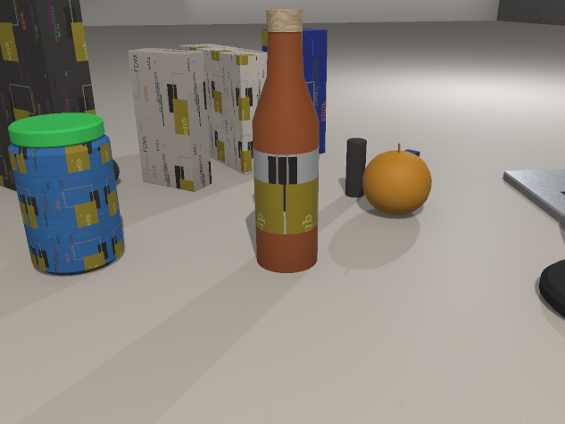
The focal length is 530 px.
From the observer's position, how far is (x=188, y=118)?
67.2cm

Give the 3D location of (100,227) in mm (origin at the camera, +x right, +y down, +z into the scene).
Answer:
(-168, 14, 496)

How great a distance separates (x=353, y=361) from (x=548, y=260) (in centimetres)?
25.9

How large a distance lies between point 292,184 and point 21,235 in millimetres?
321

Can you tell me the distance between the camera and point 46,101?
607 mm

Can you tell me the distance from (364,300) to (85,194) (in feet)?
0.862

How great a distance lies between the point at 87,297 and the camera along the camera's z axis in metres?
0.465

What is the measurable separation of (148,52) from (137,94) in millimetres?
61

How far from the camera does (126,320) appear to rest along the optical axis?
16.95 inches

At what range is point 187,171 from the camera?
2.306 ft

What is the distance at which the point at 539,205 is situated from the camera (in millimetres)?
641

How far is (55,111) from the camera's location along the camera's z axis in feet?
1.986

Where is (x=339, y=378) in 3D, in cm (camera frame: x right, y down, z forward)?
(3.9, 11.3, 36.1)

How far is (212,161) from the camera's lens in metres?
0.841

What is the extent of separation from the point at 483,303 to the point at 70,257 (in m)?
0.368

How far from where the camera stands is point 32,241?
1.614 feet

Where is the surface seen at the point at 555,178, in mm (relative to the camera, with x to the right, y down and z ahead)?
(369, -46, 709)
